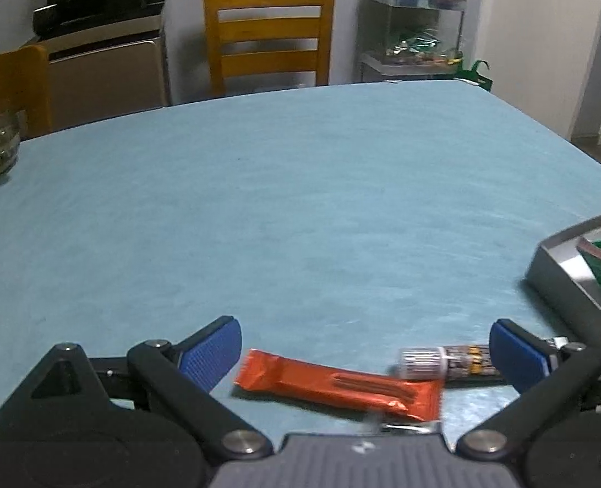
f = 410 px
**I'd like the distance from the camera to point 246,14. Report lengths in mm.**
1222 millimetres.

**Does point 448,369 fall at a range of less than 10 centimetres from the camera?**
No.

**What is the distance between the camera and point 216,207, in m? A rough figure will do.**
0.39 metres.

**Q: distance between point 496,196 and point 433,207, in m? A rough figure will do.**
0.08 metres.

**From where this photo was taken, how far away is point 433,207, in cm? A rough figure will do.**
39 centimetres.

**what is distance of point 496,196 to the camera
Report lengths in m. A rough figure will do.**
0.40 metres.

